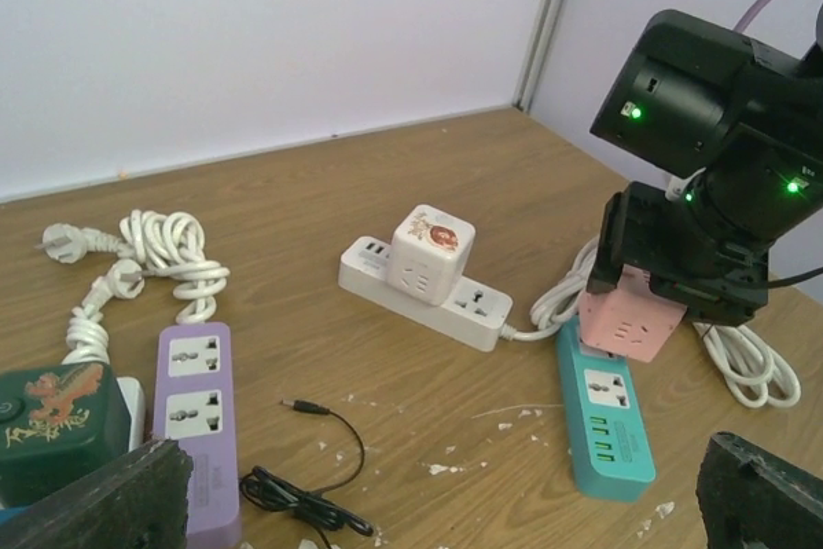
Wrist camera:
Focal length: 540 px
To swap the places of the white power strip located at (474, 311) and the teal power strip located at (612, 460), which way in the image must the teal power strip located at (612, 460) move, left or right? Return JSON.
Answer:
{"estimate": "left"}
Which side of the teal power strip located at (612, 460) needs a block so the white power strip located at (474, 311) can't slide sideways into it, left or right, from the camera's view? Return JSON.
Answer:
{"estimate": "left"}
